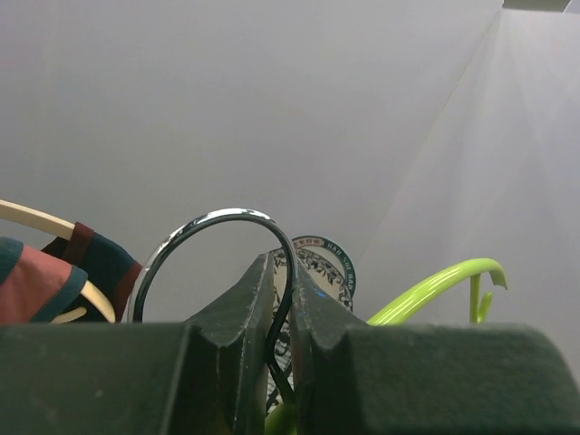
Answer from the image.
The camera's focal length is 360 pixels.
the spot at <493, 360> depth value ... 0.032 m
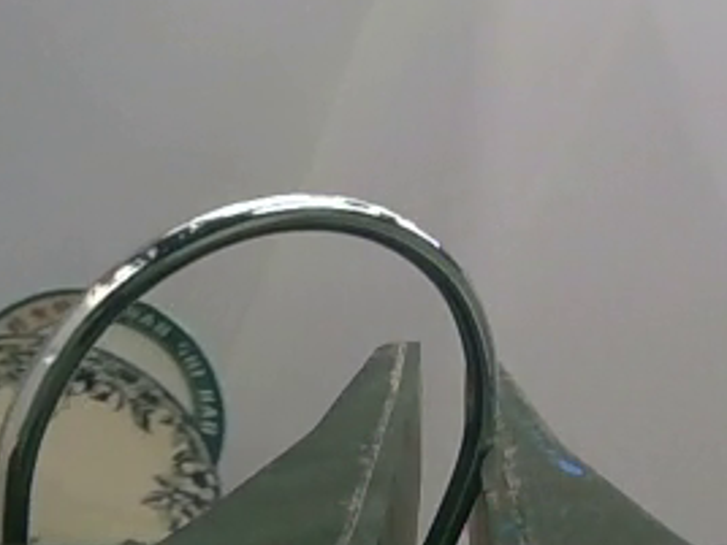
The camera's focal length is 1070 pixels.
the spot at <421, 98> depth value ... 0.929 m
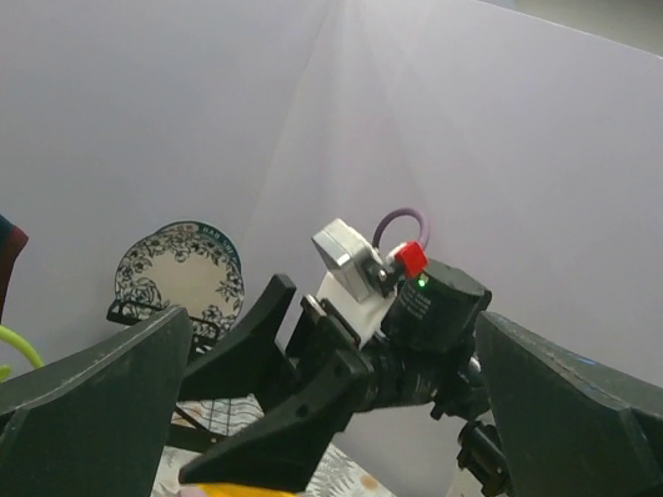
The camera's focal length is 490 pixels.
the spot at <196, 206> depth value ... 1.094 m
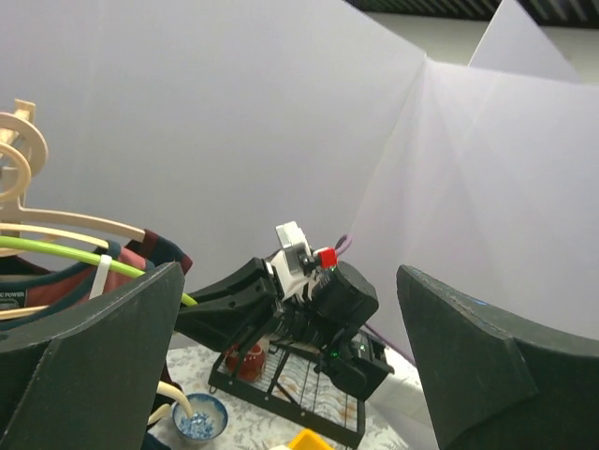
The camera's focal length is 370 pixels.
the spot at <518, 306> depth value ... 0.810 m
